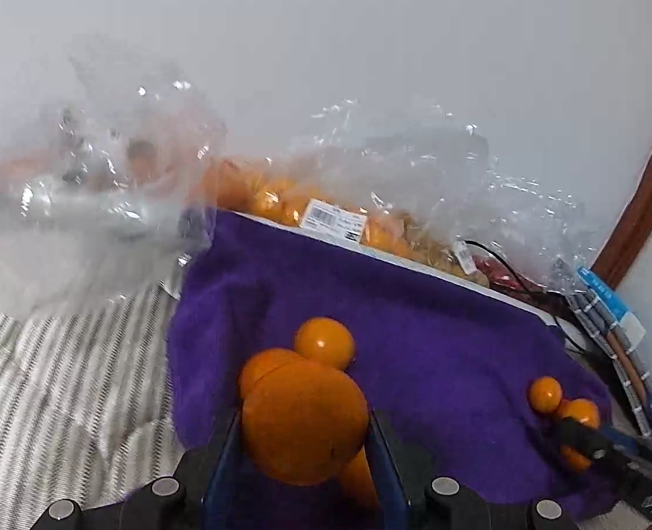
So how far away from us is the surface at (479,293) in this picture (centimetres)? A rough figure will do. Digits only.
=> 32
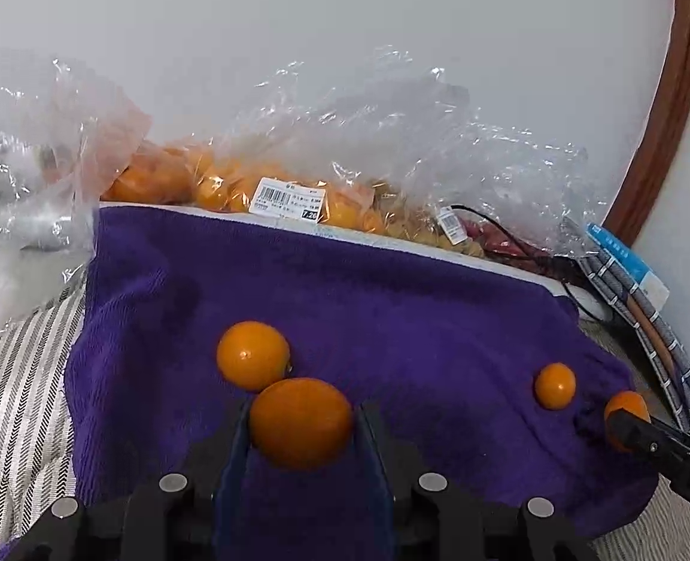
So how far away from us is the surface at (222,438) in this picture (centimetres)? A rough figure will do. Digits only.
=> 9
